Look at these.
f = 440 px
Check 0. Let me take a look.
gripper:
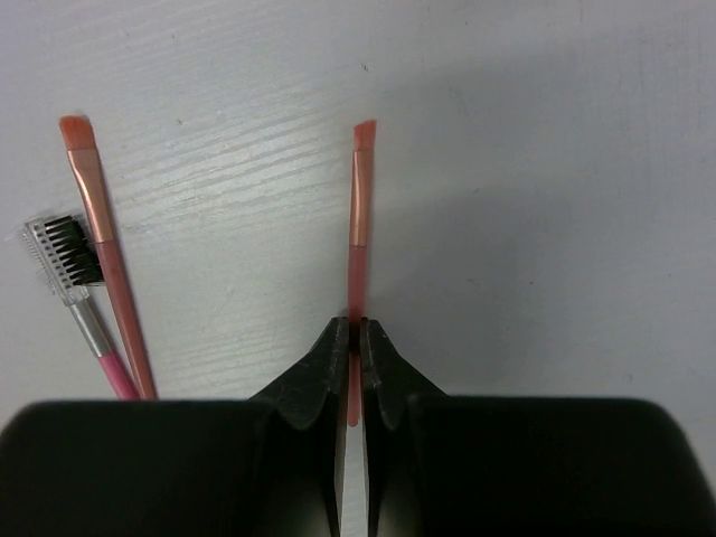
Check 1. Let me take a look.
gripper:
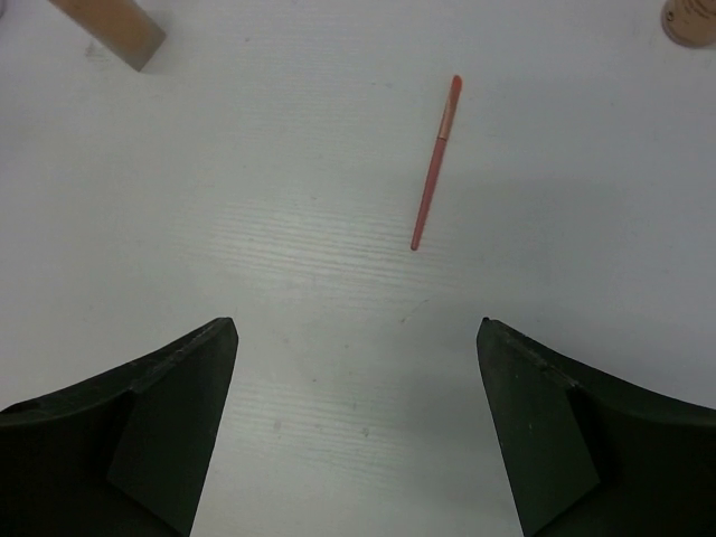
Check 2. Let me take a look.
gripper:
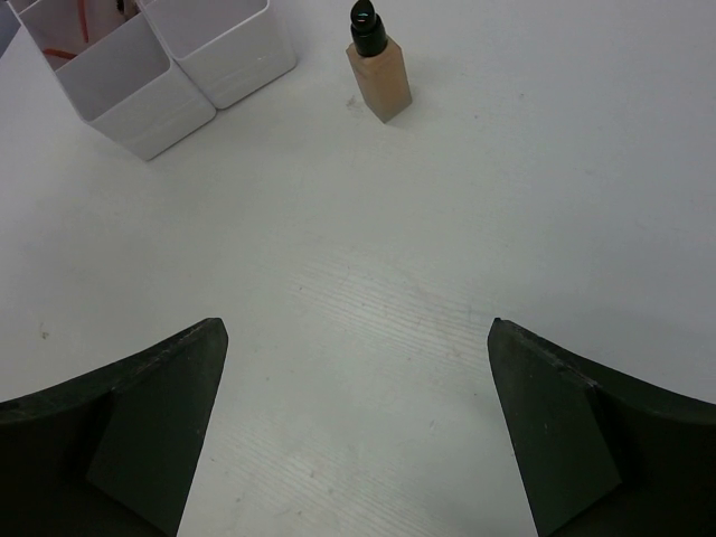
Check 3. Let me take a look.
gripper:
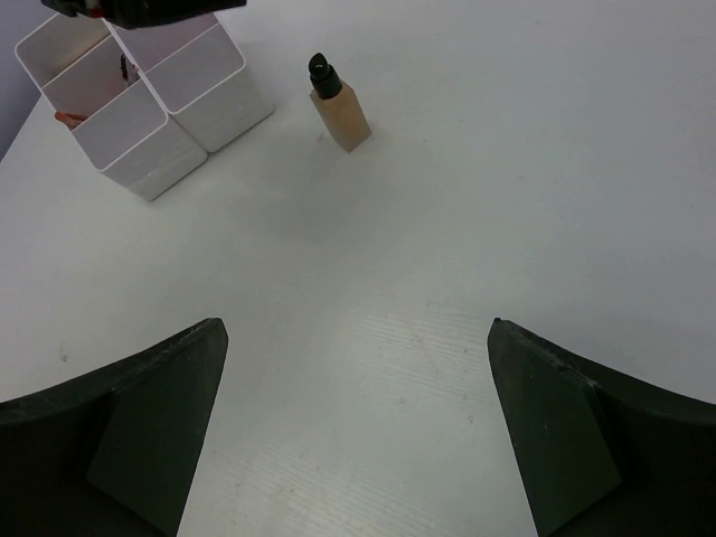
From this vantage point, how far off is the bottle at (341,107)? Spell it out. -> fifteen inches
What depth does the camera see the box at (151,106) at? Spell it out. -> eighteen inches
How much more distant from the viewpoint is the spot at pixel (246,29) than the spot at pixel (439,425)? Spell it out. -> nine inches
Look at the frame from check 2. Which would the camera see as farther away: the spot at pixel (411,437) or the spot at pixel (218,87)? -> the spot at pixel (218,87)
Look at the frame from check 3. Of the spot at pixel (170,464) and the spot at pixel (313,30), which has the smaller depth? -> the spot at pixel (170,464)
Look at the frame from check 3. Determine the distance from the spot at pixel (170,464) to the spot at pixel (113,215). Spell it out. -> nineteen inches
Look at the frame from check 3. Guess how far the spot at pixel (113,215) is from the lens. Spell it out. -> twenty inches
